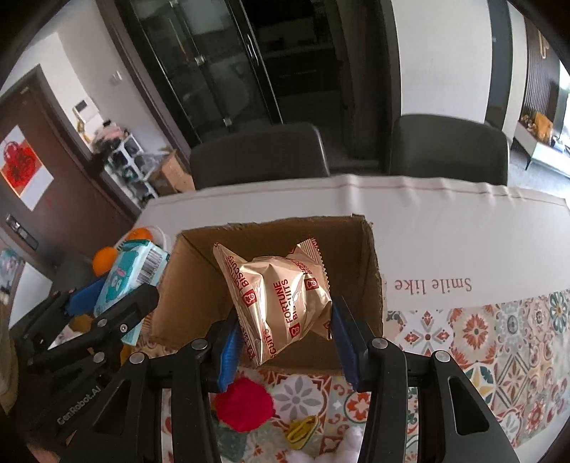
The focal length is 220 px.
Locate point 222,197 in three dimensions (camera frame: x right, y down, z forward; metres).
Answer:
(-0.168, -0.120, 0.531)

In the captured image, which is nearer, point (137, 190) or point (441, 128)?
point (441, 128)

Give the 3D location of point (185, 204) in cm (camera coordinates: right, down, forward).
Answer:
(-28.9, -11.5, 56.1)

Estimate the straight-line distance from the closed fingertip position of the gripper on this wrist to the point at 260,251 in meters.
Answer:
0.152

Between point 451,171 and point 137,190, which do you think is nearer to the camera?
point 451,171

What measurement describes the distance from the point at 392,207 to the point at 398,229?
0.177ft

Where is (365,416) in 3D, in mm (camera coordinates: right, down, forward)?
(103, 229, 214)

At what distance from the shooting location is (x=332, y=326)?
0.104 metres

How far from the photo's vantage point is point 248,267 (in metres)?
0.099

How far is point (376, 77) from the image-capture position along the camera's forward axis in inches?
37.69

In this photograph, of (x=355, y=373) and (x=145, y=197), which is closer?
(x=355, y=373)

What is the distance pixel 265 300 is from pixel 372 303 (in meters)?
0.139

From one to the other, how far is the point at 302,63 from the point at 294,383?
5.157ft

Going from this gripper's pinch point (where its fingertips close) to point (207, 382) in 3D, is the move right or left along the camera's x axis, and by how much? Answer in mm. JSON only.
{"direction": "left", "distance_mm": 28}

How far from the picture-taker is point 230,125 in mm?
1321

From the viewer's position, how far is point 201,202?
1.788 feet

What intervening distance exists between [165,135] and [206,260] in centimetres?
150.7

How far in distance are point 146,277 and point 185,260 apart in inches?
6.06

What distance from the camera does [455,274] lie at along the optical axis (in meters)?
0.284

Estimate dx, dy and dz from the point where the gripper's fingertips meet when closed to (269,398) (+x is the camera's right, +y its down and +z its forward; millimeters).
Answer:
(-25, 157, 99)

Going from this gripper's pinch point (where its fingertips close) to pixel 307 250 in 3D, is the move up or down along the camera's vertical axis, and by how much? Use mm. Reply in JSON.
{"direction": "up", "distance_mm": 33}

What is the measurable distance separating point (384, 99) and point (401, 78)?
282 millimetres

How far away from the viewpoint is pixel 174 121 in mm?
1273

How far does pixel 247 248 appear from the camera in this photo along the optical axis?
0.891 ft

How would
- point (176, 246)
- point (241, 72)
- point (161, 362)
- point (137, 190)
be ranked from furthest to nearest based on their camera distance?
point (137, 190), point (241, 72), point (176, 246), point (161, 362)

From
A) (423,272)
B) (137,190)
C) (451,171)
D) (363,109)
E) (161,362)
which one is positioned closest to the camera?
(161,362)

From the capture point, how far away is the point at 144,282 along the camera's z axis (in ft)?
0.402
